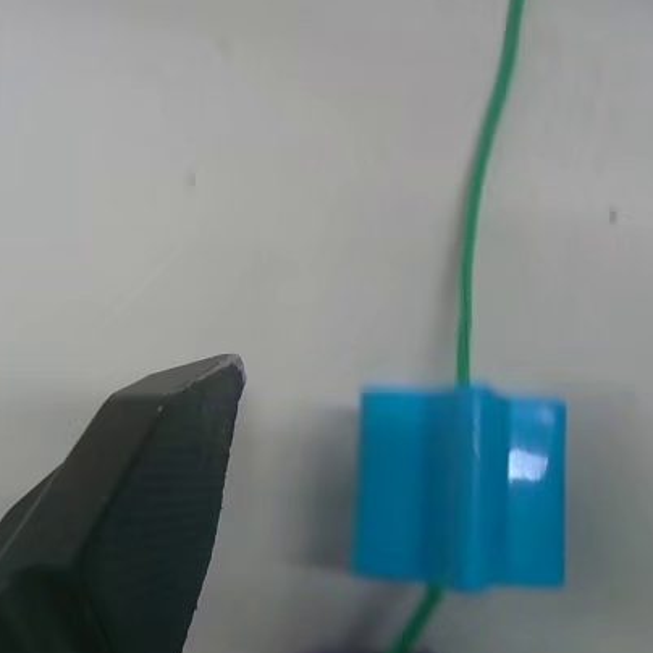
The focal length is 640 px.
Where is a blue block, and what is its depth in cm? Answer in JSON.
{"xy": [461, 464], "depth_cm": 8.4}
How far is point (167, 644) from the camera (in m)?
0.07
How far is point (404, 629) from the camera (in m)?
0.10
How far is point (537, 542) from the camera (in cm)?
9.1
